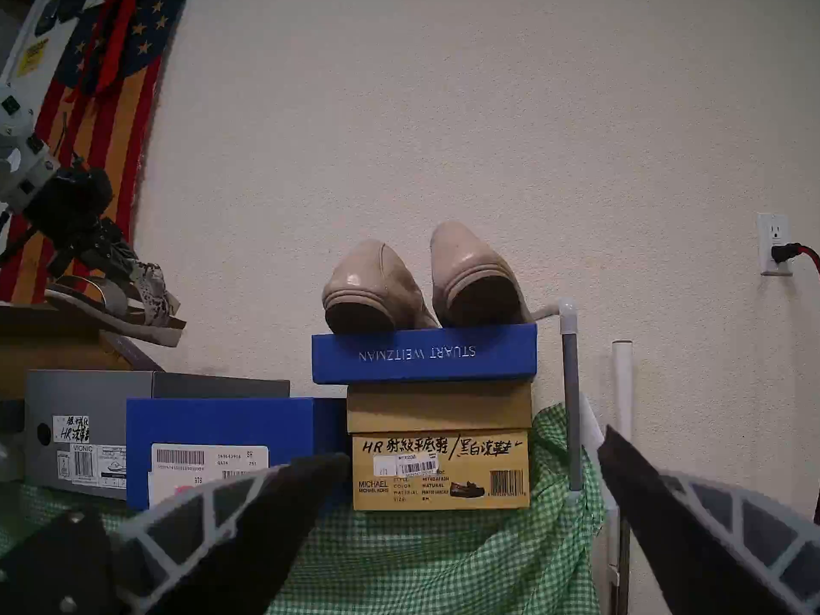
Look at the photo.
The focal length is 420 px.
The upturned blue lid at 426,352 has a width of 37 millimetres.
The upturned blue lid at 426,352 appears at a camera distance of 296 millimetres.
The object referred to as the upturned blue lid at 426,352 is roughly 167 millimetres long.
